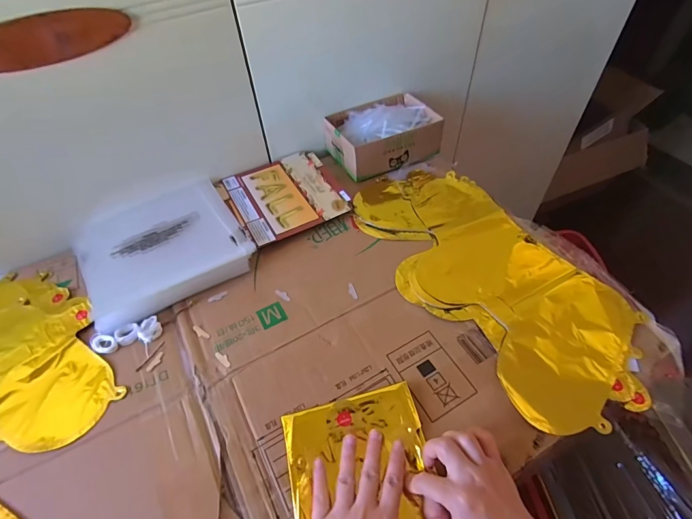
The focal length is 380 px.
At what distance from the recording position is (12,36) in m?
0.428

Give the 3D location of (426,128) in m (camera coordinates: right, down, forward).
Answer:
(0.141, -0.229, 0.657)

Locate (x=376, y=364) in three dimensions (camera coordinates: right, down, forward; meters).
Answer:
(0.036, 0.127, 0.452)

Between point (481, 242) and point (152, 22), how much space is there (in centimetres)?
62.1

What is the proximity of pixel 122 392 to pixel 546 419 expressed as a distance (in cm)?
48.2

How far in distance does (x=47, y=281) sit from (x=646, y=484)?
97.2 centimetres

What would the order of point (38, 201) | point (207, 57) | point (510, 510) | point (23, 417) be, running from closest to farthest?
1. point (510, 510)
2. point (23, 417)
3. point (38, 201)
4. point (207, 57)

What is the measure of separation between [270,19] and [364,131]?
0.255 meters

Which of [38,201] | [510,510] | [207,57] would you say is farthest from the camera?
[207,57]

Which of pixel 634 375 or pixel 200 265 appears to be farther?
pixel 200 265

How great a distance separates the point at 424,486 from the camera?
349 millimetres

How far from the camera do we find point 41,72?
0.524m

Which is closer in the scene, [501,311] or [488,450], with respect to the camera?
[488,450]

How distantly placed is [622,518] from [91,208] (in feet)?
3.109

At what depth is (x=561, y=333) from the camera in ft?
1.527

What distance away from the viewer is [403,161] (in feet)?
2.251

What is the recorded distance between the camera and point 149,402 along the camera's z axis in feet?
1.422

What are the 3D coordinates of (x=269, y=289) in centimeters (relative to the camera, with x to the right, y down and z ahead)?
(-10.7, 4.3, 52.8)

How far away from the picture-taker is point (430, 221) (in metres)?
0.597

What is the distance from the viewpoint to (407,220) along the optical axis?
60.1 centimetres

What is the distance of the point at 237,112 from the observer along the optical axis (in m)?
0.705

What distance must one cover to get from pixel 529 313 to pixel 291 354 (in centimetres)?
30.8
